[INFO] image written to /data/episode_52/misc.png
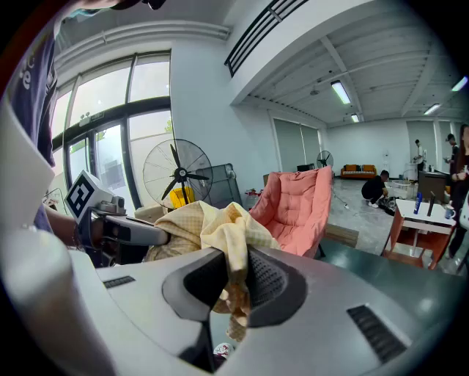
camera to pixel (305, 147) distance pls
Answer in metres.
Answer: It's about 3.77 meters away.
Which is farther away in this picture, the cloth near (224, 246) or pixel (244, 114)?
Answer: I think pixel (244, 114).
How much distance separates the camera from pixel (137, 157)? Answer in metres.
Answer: 1.67 meters or so.
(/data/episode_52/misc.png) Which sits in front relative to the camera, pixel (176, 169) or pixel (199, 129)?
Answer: That would be pixel (176, 169).
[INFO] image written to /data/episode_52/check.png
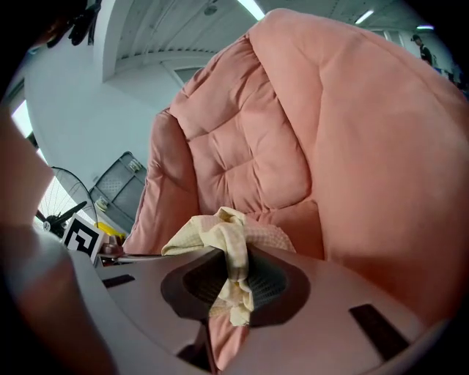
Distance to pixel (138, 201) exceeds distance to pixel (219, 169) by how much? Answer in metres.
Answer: Around 0.60 meters deeper.
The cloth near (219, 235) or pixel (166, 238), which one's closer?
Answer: The cloth near (219, 235) is closest.
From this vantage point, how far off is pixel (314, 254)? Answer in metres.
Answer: Close to 0.14 meters.
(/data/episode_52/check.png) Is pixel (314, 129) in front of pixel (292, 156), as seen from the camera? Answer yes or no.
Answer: yes
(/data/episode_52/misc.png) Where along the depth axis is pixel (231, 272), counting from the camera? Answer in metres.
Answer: Estimated at 0.09 meters.
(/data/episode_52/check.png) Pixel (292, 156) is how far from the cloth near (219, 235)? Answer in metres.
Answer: roughly 0.20 meters
